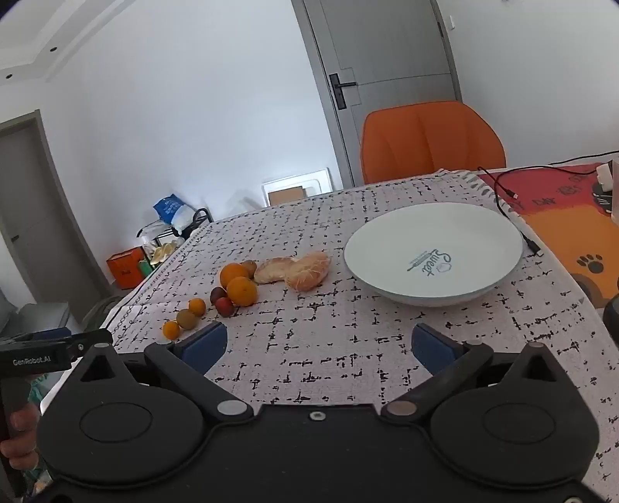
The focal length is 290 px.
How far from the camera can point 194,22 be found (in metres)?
1.333

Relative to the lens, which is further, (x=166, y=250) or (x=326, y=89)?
(x=166, y=250)

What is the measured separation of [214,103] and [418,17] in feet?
4.711

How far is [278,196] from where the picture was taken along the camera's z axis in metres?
1.900

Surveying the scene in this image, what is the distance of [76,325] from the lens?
1169 millimetres

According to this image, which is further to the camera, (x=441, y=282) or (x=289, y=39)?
(x=289, y=39)

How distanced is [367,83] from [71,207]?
9.438 ft

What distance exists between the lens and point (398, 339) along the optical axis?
244 millimetres

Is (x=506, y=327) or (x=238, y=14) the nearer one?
(x=506, y=327)

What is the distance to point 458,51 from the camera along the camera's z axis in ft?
4.025

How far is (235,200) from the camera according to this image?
6.524ft

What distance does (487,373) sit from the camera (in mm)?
73

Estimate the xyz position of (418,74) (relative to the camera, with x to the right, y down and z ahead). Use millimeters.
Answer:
(611, -1112, 1435)

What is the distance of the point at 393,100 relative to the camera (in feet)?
5.050

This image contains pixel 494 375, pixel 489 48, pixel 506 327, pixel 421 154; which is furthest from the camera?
pixel 489 48

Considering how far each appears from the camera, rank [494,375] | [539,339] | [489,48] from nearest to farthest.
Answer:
[494,375], [539,339], [489,48]

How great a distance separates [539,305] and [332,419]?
264 millimetres

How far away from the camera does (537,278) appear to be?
0.799ft

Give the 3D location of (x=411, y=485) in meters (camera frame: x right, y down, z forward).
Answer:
(0.015, 0.037, 0.034)

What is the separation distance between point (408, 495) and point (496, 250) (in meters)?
0.318

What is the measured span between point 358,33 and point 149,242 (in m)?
2.079

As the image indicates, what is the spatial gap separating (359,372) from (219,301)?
0.199 m

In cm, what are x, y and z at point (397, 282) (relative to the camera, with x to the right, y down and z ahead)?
(8.7, 2.9, 30.7)
